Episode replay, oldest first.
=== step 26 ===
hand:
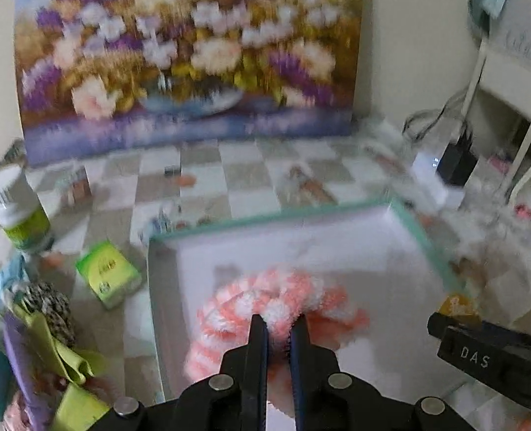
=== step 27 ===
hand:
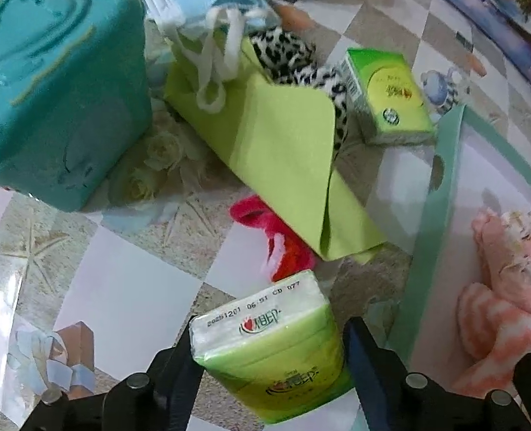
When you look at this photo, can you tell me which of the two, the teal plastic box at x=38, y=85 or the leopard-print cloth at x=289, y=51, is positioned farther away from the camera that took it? The leopard-print cloth.
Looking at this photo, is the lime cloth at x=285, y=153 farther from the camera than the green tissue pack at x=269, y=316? Yes.
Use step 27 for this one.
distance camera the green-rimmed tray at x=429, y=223 16.7 centimetres.
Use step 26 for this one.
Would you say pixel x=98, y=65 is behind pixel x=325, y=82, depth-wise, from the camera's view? No.
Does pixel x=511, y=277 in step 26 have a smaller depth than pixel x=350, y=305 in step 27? No.
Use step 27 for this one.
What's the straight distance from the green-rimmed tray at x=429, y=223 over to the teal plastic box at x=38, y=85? 19.8 centimetres.
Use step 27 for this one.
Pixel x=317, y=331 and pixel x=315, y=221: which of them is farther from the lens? Pixel x=315, y=221.
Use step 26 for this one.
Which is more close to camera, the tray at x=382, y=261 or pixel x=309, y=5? The tray at x=382, y=261.
